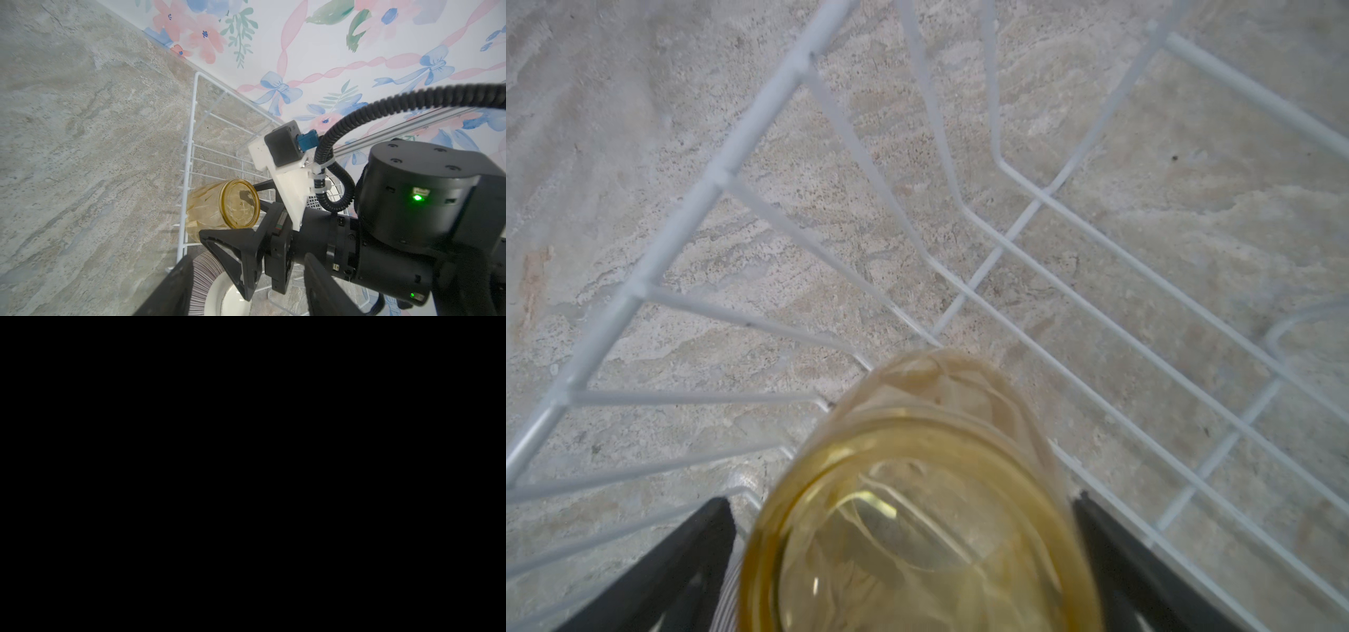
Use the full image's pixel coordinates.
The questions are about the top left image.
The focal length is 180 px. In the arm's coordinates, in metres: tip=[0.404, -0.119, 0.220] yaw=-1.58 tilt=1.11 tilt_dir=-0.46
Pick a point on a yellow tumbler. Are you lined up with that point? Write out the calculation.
Yellow tumbler: pixel (219, 204)
Spot straight below the gripper: (141, 262)
Offset right in the picture ≈ 0.041 m
Offset up in the picture ≈ 0.056 m
Picture right, in the arm's axes = (cos(yaw), sin(yaw)) = (cos(-1.58), sin(-1.58)) = (-0.009, -1.000)
Picture up, in the arm's axes = (-sin(yaw), cos(yaw)) = (1.000, -0.009)
Move = offset right × picture right + offset up × picture up = 0.041 × (-0.009, -1.000) + 0.056 × (1.000, -0.009) = (0.056, -0.042) m
Target = tip + move = (0.404, -0.119) + (0.056, -0.042) = (0.460, -0.161) m
Distance to move = √(0.056² + (-0.042)²) = 0.070 m
Lined up (within 0.02 m)? 0.070 ≥ 0.02, so no
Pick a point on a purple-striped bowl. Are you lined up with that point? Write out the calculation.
Purple-striped bowl: pixel (208, 282)
Spot straight below the gripper: (141, 262)
Offset right in the picture ≈ 0.063 m
Offset up in the picture ≈ -0.020 m
Picture right, in the arm's axes = (cos(yaw), sin(yaw)) = (cos(-1.58), sin(-1.58)) = (-0.009, -1.000)
Picture up, in the arm's axes = (-sin(yaw), cos(yaw)) = (1.000, -0.009)
Move = offset right × picture right + offset up × picture up = 0.063 × (-0.009, -1.000) + (-0.020) × (1.000, -0.009) = (-0.021, -0.063) m
Target = tip + move = (0.404, -0.119) + (-0.021, -0.063) = (0.383, -0.182) m
Distance to move = √((-0.021)² + (-0.063)²) = 0.066 m
Lined up (within 0.02 m)? 0.066 ≥ 0.02, so no
